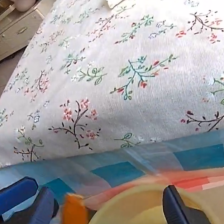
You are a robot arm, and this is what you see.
Seen from the camera, the point at x=206, y=82 lies at a depth of 13.6 cm.
Between the point at x=220, y=8 and the point at x=22, y=159, the object deeper in the scene is the point at x=22, y=159.
Relative to the camera, the point at x=152, y=115 sits at a depth of 16.1 cm.
The z-distance from the camera to the point at x=30, y=102 is 24.4 cm.
From the look of it, the point at x=95, y=34 is 26.2 cm from the camera.
The z-distance from the camera to the point at x=152, y=135 is 17.4 cm.
Measured point to point, the point at x=30, y=102 and the point at x=152, y=135 are 14.8 cm apart.
